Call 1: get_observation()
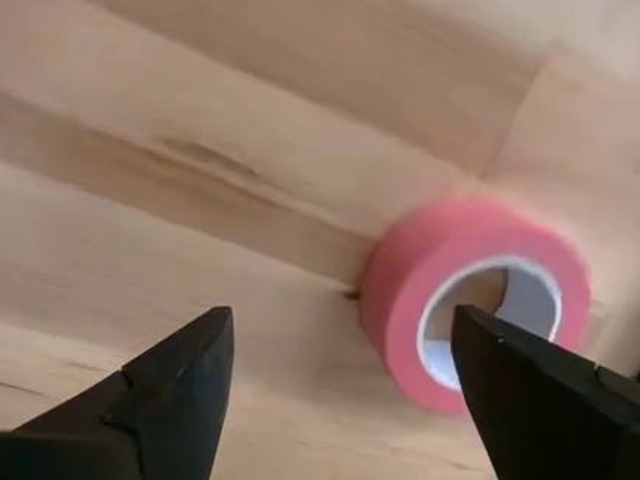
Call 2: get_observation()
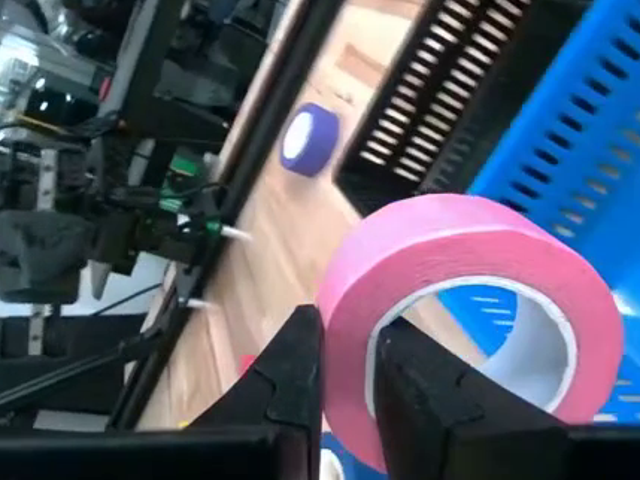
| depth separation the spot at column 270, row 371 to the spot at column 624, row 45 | 9.4 centimetres |
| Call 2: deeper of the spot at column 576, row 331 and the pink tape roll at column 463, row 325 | the pink tape roll at column 463, row 325 |
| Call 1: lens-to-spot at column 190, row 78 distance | 12.3 centimetres |
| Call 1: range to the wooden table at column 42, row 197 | 12.4 centimetres |
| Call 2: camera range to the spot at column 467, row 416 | 6.1 centimetres |
